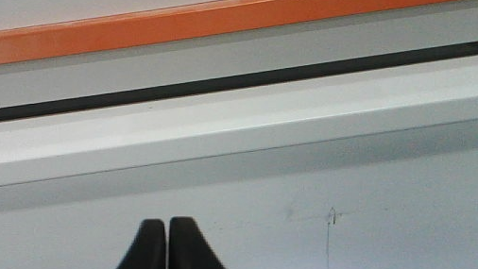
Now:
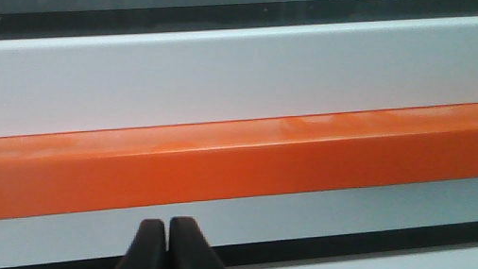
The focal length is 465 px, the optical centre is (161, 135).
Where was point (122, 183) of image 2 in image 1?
[169, 27]
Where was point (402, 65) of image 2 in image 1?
out of view
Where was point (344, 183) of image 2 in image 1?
[285, 22]
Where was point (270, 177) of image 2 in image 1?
[244, 20]
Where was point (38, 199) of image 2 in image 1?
[129, 37]
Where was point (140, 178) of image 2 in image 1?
[177, 24]
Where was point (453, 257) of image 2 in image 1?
[365, 73]
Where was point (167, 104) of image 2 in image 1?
out of view
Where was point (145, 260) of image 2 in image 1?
on the gripper
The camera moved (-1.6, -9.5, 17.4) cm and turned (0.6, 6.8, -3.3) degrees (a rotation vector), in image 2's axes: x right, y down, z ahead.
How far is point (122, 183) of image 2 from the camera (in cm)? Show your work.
Same point in image 1: (169, 27)
Lens distortion: small
Corrected for the turn = (169, 27) rotated by (-0.6, -6.8, 3.3) degrees = (120, 31)
Parallax in y = 31 - 183 = -152 px
Pixels from centre = 31 - 135 = -104 px
Depth = (focal length * move down - pixels from centre * move ahead) / parallax = (465 * (-9.5) - (-104) * 17.4) / (-152) = (-4417.5 - (-1809.6)) / (-152) = -2607.9 / (-152) = 17.2 cm
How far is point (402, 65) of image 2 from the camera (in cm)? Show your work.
Same point in image 1: out of view, so can't triangulate
Depth: about 18.9 cm
